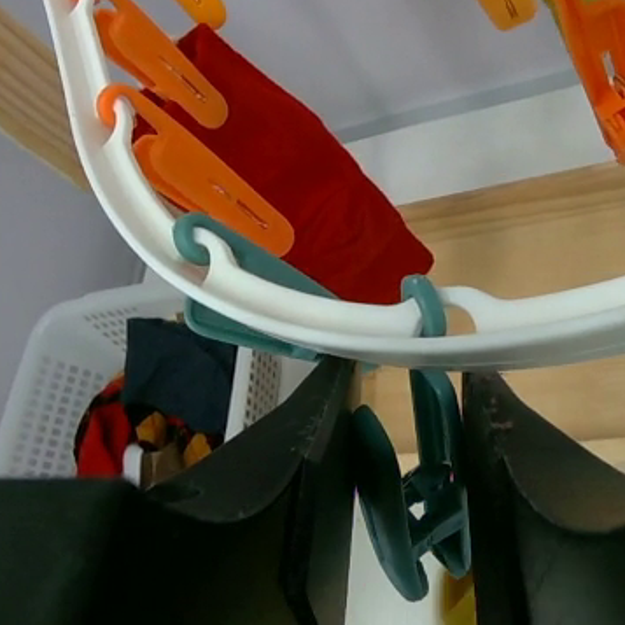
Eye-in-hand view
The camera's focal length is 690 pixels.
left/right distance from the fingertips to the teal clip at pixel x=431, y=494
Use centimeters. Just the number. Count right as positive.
0.5
